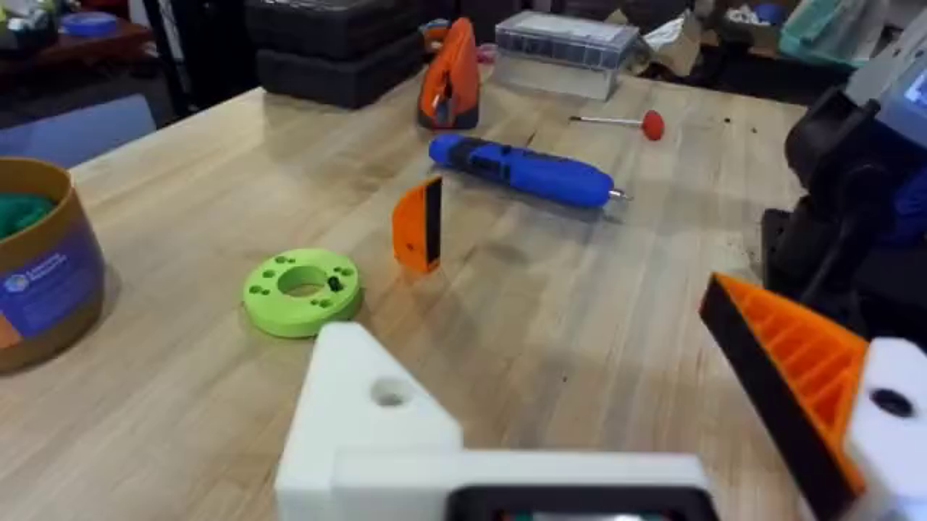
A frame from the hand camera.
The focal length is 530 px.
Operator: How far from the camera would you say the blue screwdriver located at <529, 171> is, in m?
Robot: 0.542 metres.
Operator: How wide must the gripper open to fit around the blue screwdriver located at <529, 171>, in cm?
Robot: It's about 4.6 centimetres across.
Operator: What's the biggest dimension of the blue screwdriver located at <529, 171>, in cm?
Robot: My estimate is 20.2 centimetres.
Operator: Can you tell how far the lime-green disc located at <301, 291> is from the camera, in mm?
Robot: Around 424 millimetres.
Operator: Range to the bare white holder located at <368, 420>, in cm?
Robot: Roughly 12.3 centimetres.
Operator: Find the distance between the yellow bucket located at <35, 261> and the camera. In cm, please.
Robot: The camera is 32.4 centimetres from the yellow bucket located at <35, 261>.
